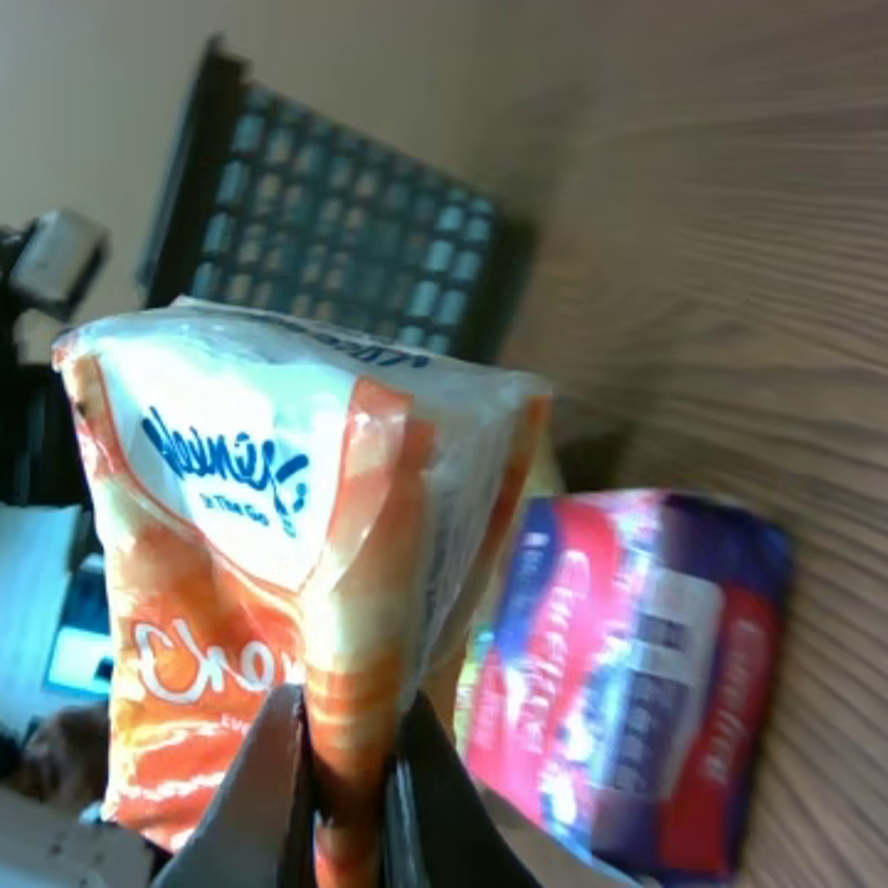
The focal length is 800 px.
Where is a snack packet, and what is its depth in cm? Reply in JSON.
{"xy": [632, 642], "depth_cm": 26.1}
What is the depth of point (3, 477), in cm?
31.5
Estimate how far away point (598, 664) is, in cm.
27.3
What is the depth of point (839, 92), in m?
0.327
